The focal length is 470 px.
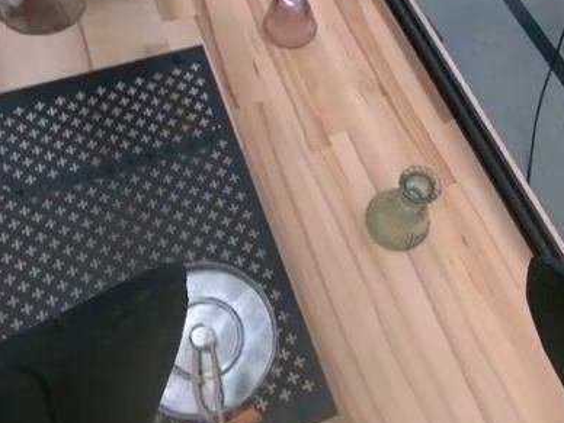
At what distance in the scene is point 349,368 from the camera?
1.473ft

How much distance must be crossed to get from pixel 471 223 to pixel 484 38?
1.477 metres

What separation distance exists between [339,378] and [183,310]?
37.4cm

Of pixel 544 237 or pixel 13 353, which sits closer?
pixel 13 353

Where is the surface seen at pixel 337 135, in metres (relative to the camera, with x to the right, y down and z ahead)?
(0.066, -0.088, 0.544)

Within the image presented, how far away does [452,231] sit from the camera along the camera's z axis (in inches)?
19.73

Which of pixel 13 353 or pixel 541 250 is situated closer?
pixel 13 353

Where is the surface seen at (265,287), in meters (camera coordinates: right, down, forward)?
(-0.011, 0.053, 0.338)

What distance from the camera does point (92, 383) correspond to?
73mm

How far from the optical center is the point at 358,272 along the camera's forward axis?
0.484 metres

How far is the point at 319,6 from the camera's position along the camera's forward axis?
24.41 inches

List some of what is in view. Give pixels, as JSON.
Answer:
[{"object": "pink glass holder", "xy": [289, 18]}]

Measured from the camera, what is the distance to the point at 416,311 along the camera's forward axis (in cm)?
46.9

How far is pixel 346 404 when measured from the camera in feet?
1.433

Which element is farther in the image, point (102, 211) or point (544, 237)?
point (544, 237)

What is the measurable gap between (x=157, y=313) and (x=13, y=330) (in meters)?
0.285

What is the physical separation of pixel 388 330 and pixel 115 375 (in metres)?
0.416

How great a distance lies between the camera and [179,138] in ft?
1.262
